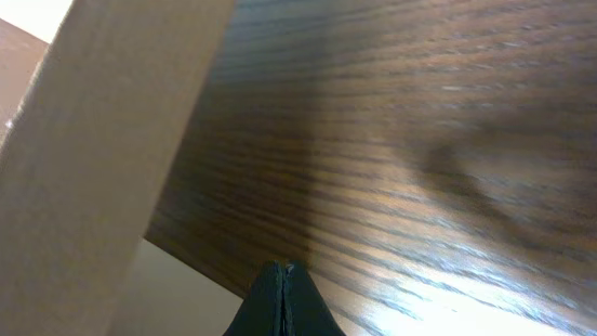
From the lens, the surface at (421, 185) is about 13 cm away.
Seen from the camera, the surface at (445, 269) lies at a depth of 12 cm.
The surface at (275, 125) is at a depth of 18 cm.
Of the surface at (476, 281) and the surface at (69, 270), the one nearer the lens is the surface at (69, 270).
